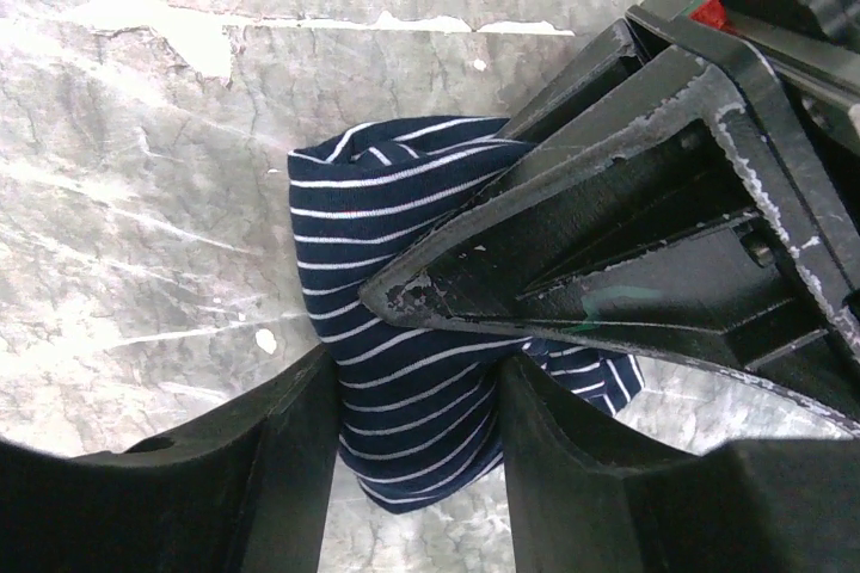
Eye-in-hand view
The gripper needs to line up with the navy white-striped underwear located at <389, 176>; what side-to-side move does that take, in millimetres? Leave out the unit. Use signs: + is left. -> 5
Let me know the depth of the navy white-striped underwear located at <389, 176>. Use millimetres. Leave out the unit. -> 109
